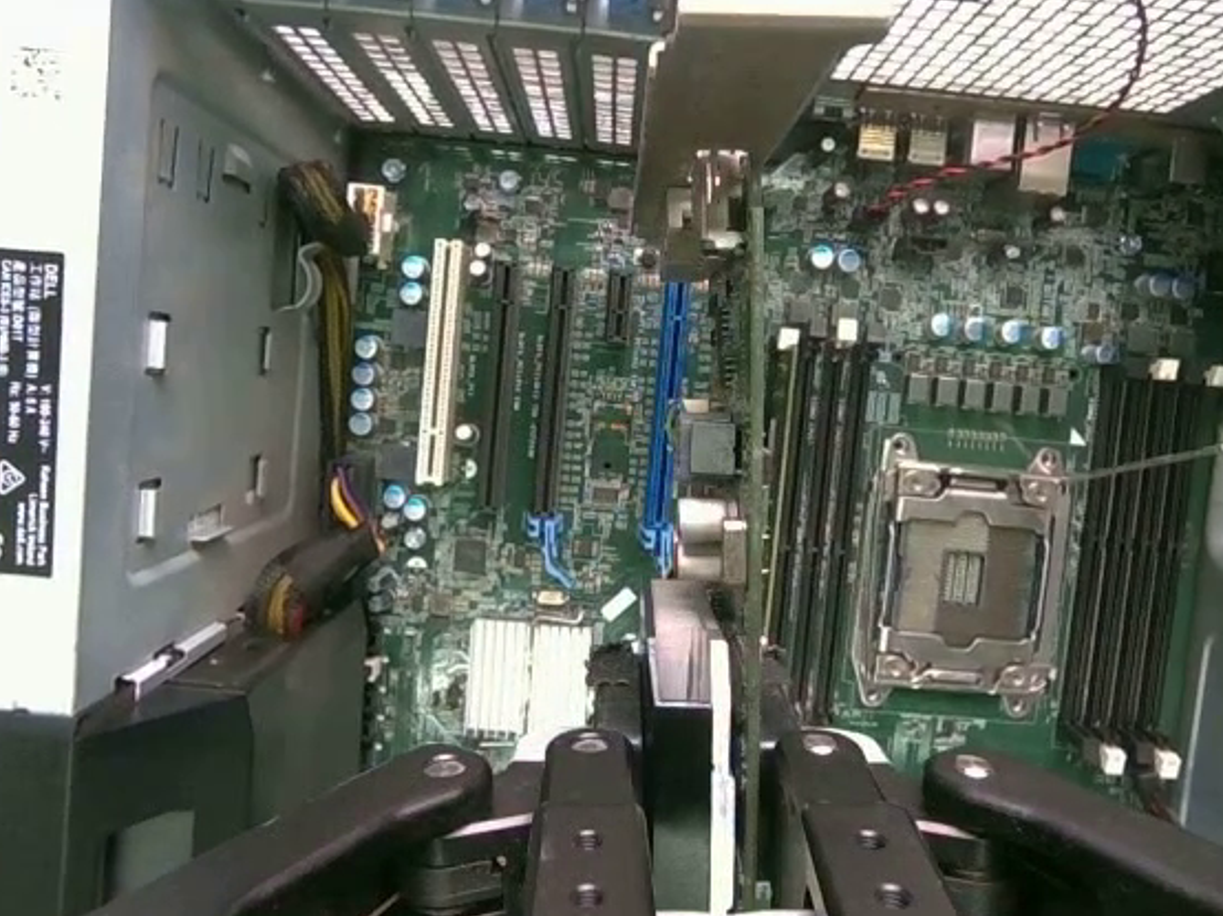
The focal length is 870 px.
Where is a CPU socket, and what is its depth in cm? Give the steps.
Position in the image: (963, 574)
Edge pixels: (951, 690), (972, 468)
Span in the image = √((972 − 951)² + (690 − 468)²) = 223 px
Real span ≈ 8.3 cm
Depth = focal length × real span / span in the image = 870 × 8.3 / 223 = 32.4 cm
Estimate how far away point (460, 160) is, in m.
0.311
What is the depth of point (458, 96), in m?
0.263
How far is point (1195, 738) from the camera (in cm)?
32.2
